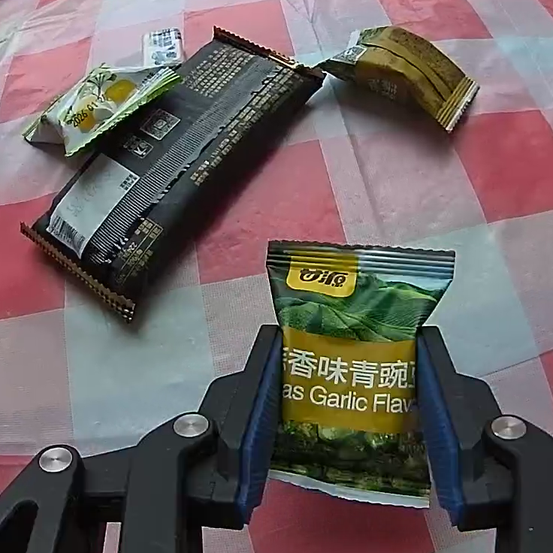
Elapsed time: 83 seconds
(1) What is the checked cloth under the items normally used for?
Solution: It is normally used to cover and protect a table.
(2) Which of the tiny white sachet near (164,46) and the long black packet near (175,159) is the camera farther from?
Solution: The tiny white sachet.
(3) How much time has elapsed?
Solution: 83 seconds
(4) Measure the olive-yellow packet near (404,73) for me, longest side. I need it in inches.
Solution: 2.5 inches.
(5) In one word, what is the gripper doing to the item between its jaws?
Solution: Grasping
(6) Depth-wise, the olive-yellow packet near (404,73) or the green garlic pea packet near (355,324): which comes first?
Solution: The green garlic pea packet.
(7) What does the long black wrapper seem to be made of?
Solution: It seems to be made of thin plastic film.
